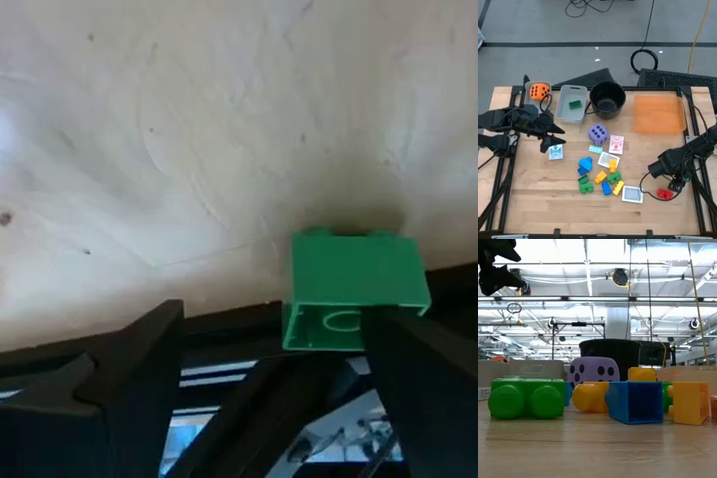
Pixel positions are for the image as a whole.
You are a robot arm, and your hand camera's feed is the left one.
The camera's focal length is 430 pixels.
I need to center on the small green block seen at (x=353, y=290). Shift left or right?
a) right
b) left
Answer: a)
What is the up/down distance the TCP must travel in the tool frame to align with the small green block seen at (x=353, y=290)?
Answer: 0.4 inches up.
